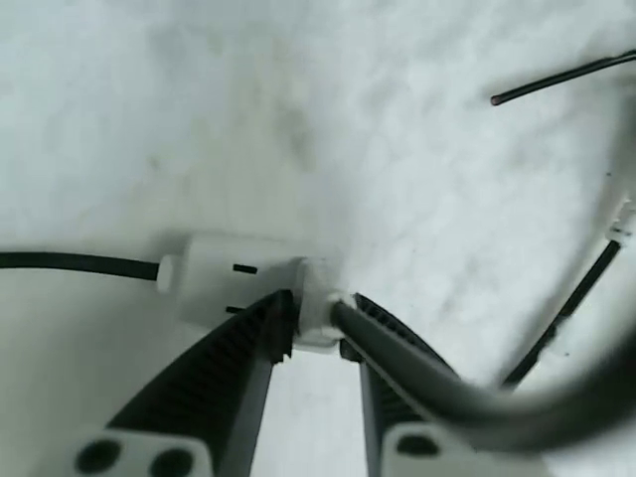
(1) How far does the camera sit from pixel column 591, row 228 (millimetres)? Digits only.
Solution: 147
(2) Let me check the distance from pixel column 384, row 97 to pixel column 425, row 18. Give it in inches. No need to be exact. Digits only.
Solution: 1
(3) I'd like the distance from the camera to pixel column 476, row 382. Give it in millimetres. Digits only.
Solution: 148
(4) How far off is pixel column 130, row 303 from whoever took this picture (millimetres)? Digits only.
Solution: 144
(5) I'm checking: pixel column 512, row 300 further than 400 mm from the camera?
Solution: No
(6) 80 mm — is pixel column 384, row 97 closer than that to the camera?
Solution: No
